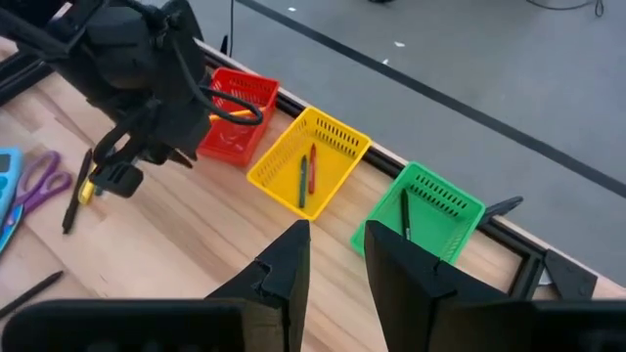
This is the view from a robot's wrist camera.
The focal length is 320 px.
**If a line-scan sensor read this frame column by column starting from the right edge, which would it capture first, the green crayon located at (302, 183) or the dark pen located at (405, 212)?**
the dark pen

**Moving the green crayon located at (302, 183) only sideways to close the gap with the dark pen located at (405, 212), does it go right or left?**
right

